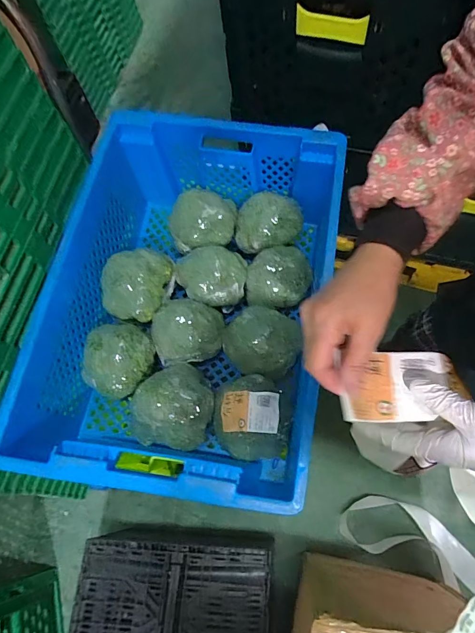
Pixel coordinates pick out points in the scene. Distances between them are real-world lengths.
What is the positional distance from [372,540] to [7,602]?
0.816 meters

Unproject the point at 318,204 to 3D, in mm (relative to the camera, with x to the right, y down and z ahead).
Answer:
(159, -206, 729)

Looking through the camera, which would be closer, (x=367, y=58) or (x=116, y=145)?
(x=367, y=58)

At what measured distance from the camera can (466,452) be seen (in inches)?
10.69

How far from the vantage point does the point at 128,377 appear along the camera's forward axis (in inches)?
23.52

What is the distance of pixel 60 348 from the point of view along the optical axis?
0.614 meters

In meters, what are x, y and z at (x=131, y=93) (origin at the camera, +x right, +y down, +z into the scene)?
(-0.435, -0.925, 1.778)

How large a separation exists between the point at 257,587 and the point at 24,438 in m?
0.540

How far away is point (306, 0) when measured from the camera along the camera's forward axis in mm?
652

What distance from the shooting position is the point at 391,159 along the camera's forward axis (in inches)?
12.60

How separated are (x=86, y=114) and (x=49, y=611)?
1.557 metres

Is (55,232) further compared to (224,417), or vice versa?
(55,232)

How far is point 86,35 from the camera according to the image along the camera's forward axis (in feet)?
4.985

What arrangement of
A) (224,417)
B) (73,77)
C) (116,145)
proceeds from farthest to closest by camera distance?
(73,77)
(116,145)
(224,417)

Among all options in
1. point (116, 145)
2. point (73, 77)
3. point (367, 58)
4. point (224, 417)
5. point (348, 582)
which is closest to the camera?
point (224, 417)

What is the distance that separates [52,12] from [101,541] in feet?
5.046

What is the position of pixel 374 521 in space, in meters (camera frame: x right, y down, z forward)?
(0.357, 0.536, 0.877)

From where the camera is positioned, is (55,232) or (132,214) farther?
(132,214)

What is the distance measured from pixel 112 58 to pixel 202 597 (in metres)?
1.861

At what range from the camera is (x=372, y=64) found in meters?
0.670

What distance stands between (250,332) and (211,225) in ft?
0.705

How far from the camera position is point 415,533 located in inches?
33.19

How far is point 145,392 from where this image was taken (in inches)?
21.82
